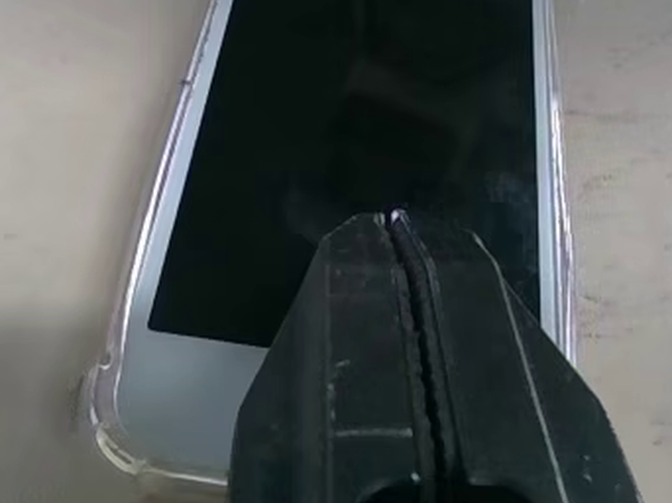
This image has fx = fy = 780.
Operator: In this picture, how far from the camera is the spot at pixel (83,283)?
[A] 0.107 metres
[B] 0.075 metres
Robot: A
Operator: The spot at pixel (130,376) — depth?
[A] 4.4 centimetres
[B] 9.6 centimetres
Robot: B
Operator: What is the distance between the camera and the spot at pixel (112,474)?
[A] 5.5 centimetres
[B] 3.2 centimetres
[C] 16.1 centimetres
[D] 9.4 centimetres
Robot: D
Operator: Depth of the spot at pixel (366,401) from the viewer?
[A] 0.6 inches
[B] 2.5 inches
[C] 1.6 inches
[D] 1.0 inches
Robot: B
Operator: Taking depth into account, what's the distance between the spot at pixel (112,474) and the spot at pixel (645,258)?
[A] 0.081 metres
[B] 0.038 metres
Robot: A
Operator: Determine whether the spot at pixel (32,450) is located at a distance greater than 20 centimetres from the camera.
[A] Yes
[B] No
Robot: B
